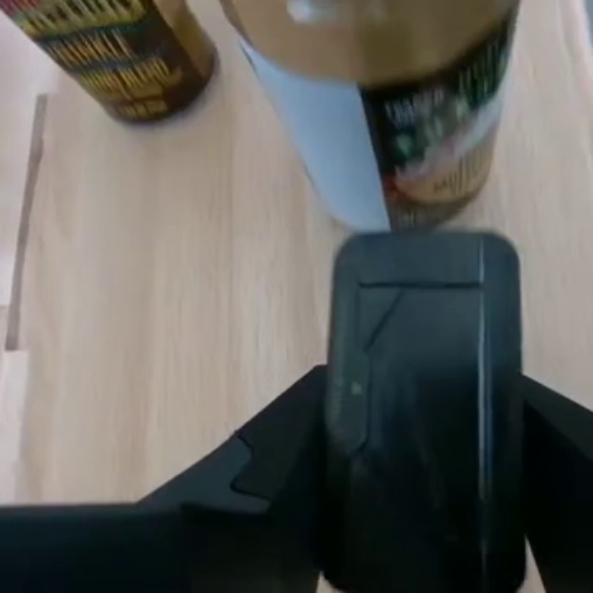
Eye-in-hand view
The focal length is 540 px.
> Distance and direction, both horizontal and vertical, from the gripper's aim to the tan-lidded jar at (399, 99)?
left: 0.2 inches / up: 2.2 inches
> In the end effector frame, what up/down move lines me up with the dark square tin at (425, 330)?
up: 0.9 inches
